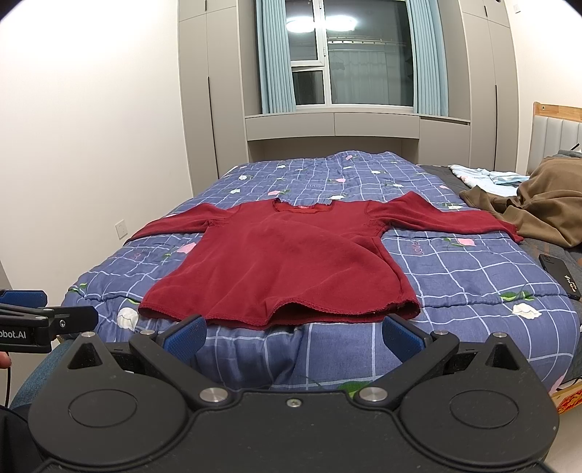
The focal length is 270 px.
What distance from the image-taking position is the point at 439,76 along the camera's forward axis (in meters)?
1.92

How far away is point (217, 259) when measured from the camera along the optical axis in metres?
0.47

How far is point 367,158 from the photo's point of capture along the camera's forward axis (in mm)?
1376

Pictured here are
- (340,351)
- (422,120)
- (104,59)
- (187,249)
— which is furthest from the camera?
(422,120)

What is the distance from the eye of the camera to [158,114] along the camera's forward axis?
5.414ft

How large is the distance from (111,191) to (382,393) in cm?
169.7

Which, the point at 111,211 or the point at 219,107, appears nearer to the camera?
the point at 111,211

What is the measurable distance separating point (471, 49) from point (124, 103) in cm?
262.4

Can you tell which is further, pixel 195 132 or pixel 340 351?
pixel 195 132

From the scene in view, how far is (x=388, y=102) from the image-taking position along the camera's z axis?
2.40 metres

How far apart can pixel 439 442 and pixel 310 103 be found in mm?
2832

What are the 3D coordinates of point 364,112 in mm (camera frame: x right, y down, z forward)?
(525, -1052, 1834)

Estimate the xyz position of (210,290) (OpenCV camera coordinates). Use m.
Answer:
(-0.123, 0.057, 0.381)

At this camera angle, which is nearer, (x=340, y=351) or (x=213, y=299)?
(x=340, y=351)

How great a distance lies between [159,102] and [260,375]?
2.07m

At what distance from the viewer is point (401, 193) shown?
2.643 feet

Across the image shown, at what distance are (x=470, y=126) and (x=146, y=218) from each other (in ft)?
8.44

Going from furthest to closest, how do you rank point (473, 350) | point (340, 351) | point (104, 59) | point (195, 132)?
point (195, 132) > point (104, 59) > point (340, 351) > point (473, 350)

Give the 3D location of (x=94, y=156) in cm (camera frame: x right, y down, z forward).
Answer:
(-110.2, -52.2, 113.0)

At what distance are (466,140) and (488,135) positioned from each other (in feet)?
0.79

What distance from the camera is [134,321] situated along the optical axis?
0.33 metres

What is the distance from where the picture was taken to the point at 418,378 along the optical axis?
6.1 cm

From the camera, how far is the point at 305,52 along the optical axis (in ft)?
7.18
